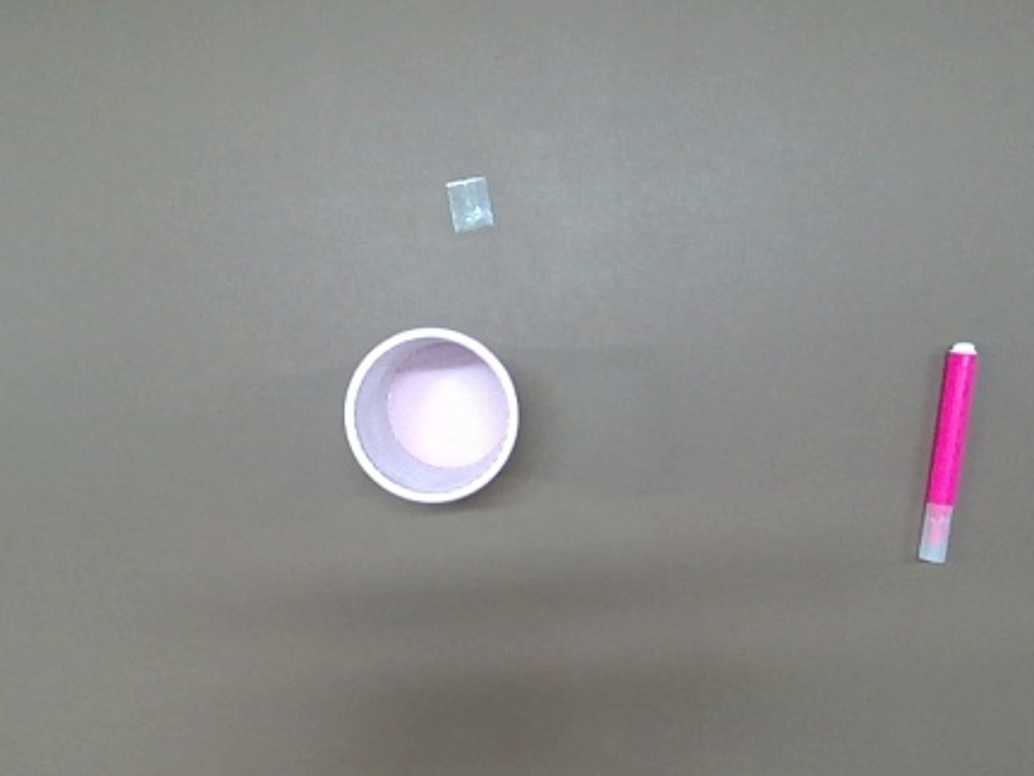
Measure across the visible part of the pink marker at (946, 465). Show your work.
True size ≈ 13.3 cm
Edges: (933, 562), (964, 344)
Size in the image = √((964 - 933)² + (562 - 344)²) = 220 px
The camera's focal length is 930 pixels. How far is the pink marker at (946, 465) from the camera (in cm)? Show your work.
Distance from the camera = focal length × true size / size in the image = 930 × 13.3 / 220 = 56.2 cm
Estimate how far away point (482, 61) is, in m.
0.539
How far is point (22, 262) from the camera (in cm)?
57.0
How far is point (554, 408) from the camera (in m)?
0.566
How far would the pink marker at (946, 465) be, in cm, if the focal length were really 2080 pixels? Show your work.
Distance from the camera = focal length × true size / size in the image = 2080 × 13.3 / 220 = 125.7 cm
